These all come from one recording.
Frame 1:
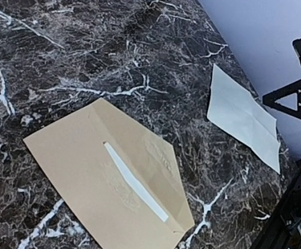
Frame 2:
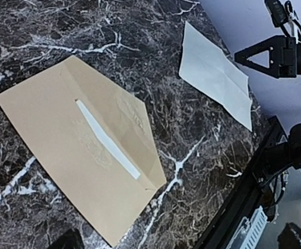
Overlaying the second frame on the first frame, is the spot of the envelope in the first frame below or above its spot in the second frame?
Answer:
below
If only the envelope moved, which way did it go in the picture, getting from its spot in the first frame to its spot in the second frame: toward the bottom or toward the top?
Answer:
toward the top
